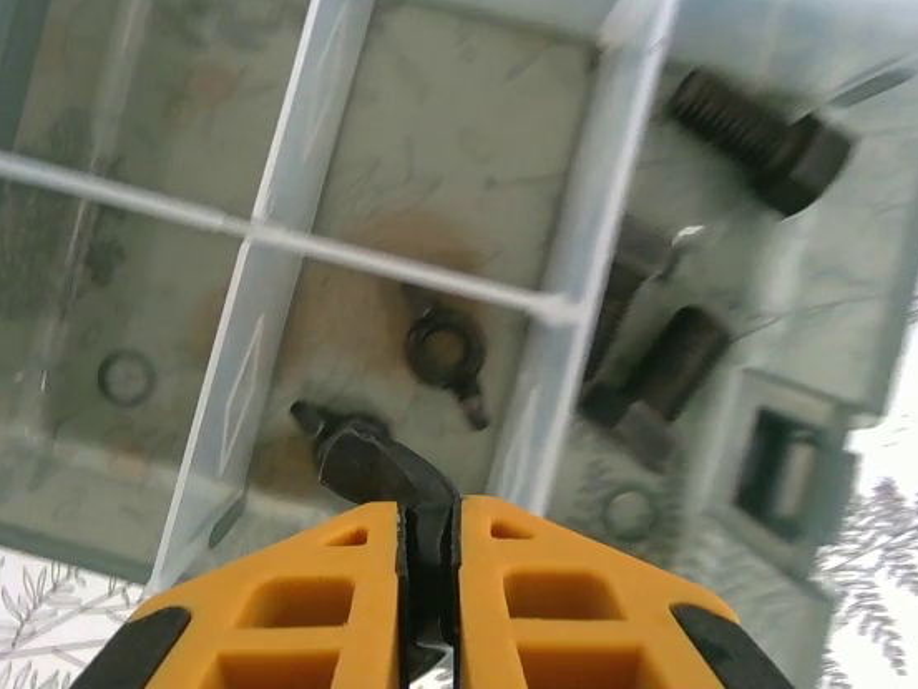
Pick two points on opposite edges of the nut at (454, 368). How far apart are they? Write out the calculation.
True span ~ 1.8 cm
Edge pixels: (437, 388), (482, 337)
Span in the image = sqrt((482 - 437)**2 + (388 - 337)**2) = 68 px
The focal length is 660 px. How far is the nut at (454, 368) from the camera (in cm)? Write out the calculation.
Depth = focal length * true span / span in the image = 660 * 1.8 / 68 = 17.5 cm
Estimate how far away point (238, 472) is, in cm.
16.4
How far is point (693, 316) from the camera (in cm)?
16.4
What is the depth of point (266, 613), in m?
0.07
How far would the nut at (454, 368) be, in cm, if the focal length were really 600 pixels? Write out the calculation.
Depth = focal length * true span / span in the image = 600 * 1.8 / 68 = 15.9 cm
